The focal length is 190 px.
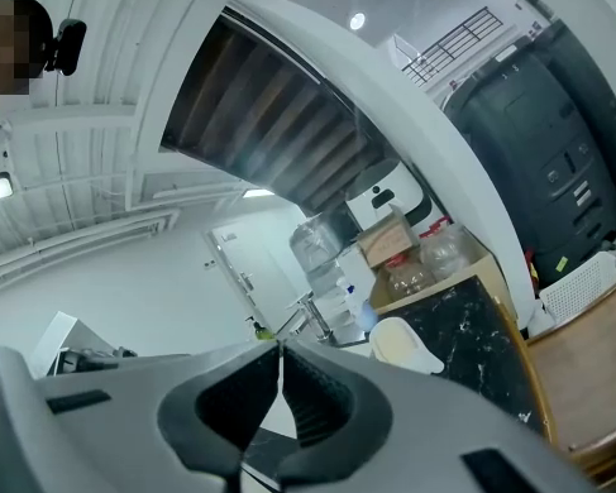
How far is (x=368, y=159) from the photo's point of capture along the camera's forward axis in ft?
7.194

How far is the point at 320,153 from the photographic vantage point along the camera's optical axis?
2008 mm

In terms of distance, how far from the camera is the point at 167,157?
146.2 cm

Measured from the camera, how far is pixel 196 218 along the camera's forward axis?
2806 mm

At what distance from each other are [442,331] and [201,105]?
6.680 ft

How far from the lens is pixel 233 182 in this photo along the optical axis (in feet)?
9.089

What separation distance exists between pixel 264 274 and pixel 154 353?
81.46 inches

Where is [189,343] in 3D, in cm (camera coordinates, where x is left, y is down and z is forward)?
(141.9, 118.9, 190.4)

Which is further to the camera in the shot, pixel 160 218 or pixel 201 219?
pixel 201 219

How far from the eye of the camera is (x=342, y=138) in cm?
186.6

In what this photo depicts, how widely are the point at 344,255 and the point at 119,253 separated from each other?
262.3cm

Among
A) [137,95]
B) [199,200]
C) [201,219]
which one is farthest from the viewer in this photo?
[201,219]

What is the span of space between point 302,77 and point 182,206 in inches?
87.59

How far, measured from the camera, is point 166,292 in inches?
78.04

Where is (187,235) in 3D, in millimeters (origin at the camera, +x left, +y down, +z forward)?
(1814, -167, 2556)

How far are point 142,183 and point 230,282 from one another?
5.936 feet

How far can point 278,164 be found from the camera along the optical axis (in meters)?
2.033

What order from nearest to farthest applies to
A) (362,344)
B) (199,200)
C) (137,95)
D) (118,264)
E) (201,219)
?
1. (362,344)
2. (137,95)
3. (118,264)
4. (199,200)
5. (201,219)

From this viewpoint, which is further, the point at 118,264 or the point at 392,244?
the point at 118,264

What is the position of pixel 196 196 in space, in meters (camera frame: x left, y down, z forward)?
(1.490, -0.685, 2.274)

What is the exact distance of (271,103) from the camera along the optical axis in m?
1.401

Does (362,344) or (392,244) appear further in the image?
(392,244)

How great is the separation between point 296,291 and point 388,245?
279.6cm
